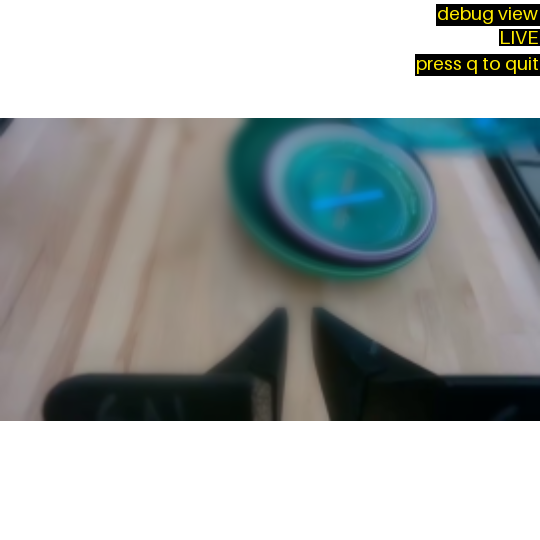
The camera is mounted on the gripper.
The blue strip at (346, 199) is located 23.7 cm from the end effector's fingertips.
